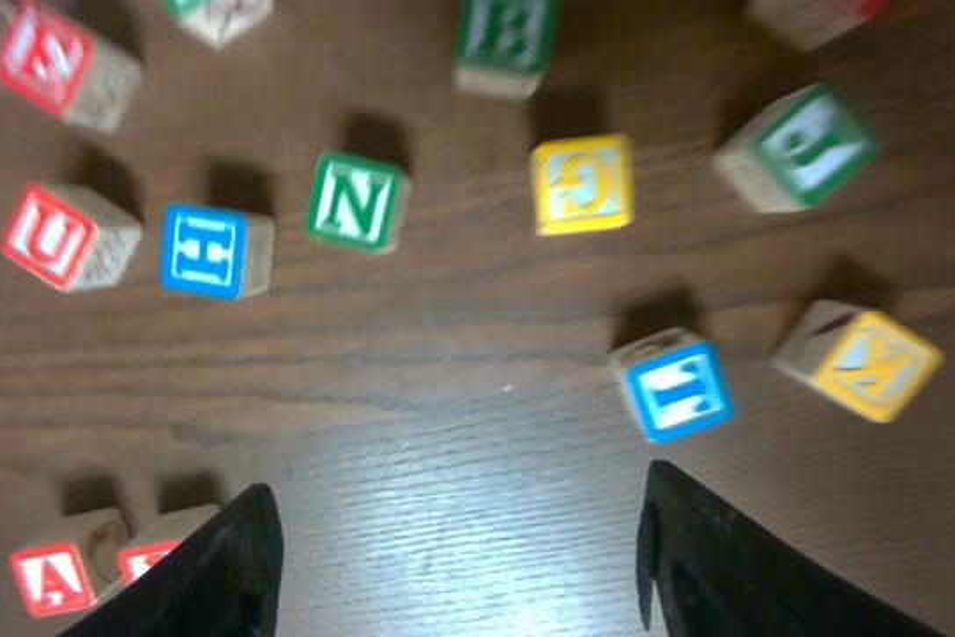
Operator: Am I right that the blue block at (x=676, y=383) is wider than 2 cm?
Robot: Yes.
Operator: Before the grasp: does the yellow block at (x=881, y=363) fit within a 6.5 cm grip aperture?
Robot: Yes.
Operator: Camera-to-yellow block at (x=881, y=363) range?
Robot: 19.3 cm.
